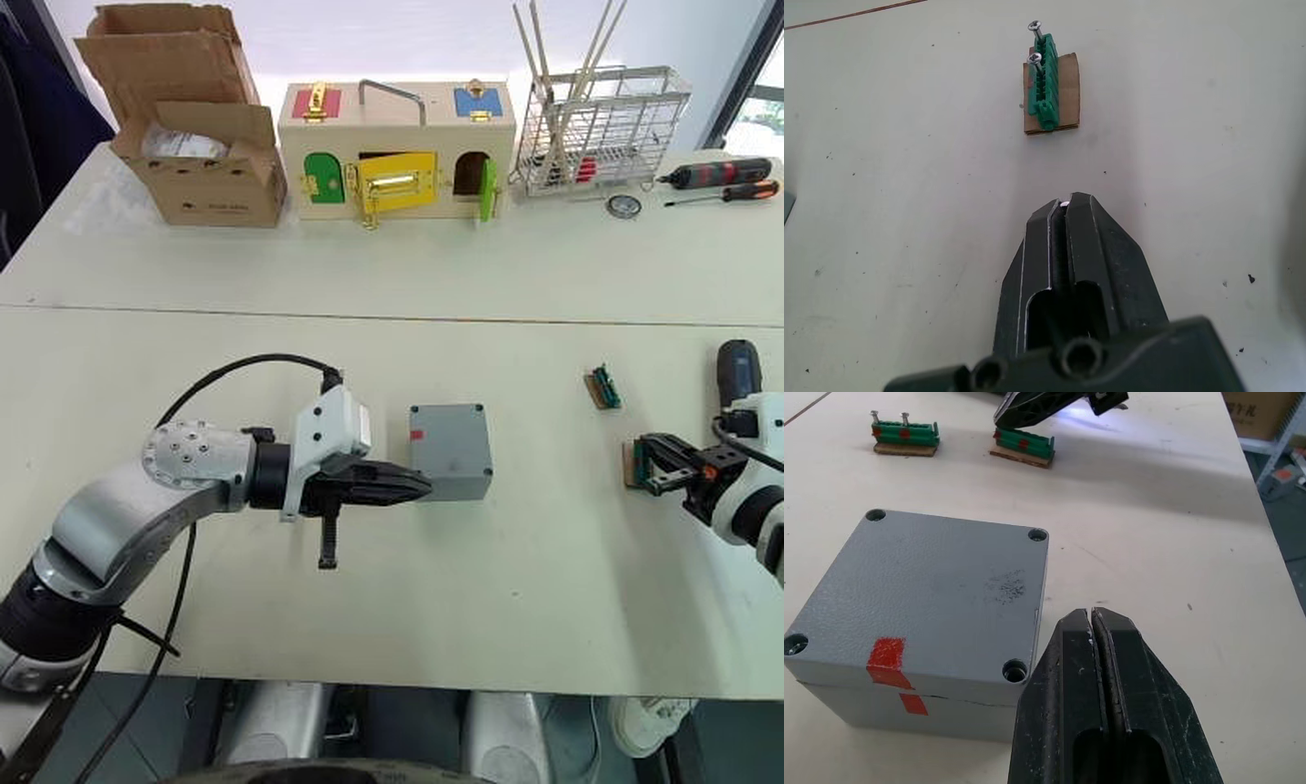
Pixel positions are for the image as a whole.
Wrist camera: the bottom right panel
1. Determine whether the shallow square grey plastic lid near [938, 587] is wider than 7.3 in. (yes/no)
no
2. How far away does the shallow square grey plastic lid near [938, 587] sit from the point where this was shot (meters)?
0.125 m
